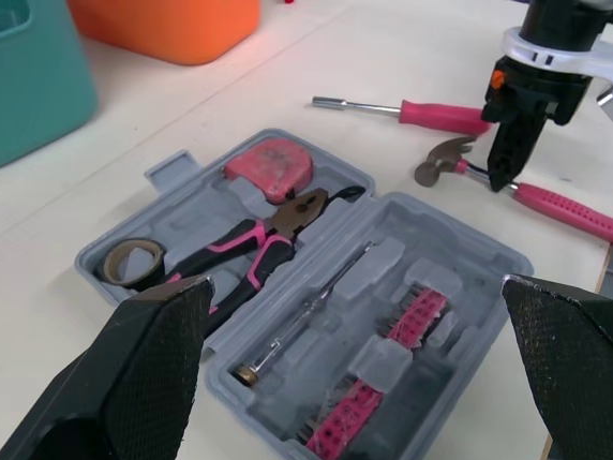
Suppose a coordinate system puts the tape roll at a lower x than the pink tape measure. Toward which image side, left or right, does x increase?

Right

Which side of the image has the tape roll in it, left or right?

Left

